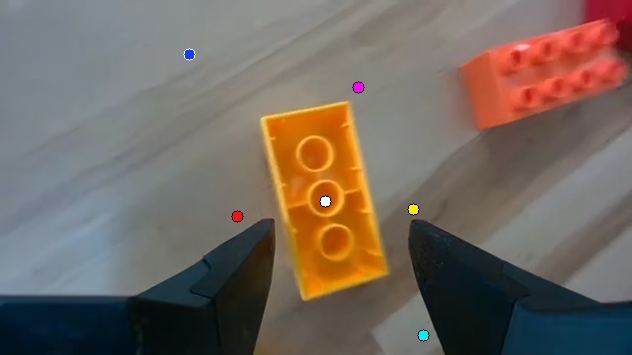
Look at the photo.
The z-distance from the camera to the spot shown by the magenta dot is 138 millimetres.
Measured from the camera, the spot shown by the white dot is 117 millimetres away.
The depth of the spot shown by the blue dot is 124 millimetres.
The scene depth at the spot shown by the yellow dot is 142 millimetres.
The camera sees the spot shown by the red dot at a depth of 126 millimetres.
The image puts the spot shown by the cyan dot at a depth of 142 millimetres.
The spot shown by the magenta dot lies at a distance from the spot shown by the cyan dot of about 113 millimetres.
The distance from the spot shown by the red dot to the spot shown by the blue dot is 67 millimetres.
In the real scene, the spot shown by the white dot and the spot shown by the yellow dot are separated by 47 millimetres, point to point.
